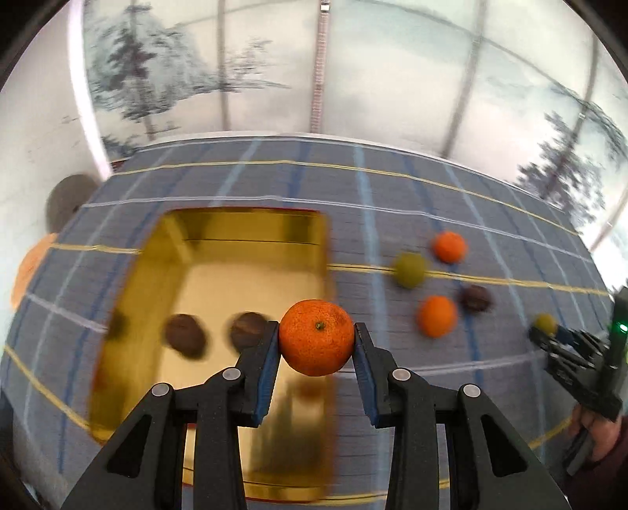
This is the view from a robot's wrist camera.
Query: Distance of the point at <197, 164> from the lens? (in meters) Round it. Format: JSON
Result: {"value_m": 0.38}
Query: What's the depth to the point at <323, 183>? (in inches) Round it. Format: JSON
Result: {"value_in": 14}
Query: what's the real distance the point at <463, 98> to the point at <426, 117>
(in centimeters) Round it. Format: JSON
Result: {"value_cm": 17}
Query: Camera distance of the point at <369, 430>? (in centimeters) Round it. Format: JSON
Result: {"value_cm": 15}
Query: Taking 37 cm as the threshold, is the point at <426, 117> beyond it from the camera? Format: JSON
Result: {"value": true}
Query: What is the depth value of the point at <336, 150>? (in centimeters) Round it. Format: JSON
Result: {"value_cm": 43}
